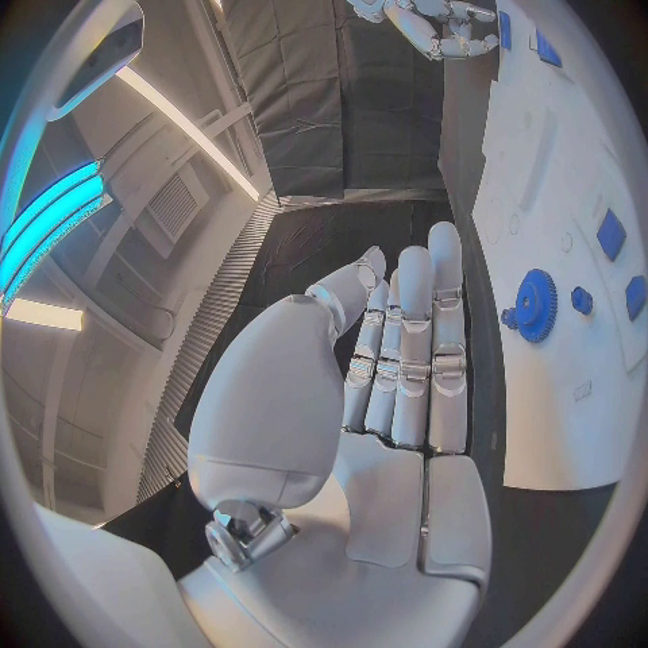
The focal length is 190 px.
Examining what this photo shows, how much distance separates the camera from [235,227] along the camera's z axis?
5.109 ft

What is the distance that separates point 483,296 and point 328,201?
1244 mm

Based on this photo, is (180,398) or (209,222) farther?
(209,222)

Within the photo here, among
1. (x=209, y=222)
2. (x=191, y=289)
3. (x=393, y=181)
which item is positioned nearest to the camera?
(x=393, y=181)

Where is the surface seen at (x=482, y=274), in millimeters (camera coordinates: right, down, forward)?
(270, -70, 248)

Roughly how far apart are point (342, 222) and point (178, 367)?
1.368 m

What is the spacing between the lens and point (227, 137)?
1.757 meters

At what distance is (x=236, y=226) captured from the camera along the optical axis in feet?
5.112

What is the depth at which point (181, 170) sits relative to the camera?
1287 millimetres

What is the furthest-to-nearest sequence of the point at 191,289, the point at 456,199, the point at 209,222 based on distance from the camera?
the point at 209,222 > the point at 191,289 > the point at 456,199

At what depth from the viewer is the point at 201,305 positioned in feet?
3.990

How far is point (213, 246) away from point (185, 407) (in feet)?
3.945

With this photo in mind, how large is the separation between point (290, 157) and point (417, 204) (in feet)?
2.780

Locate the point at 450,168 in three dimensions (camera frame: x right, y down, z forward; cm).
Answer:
(37.5, -38.3, 40.7)

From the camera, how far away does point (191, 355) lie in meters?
1.030

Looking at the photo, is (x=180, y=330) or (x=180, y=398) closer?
(x=180, y=398)

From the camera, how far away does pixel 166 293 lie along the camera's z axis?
53.51 inches

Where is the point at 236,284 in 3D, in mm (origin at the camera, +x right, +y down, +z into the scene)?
(-619, -227, 1165)

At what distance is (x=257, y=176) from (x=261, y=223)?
116.4 cm

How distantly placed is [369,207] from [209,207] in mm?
1828

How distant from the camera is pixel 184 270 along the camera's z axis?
1428 mm

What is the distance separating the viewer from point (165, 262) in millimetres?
1350

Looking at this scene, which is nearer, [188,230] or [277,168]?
[277,168]
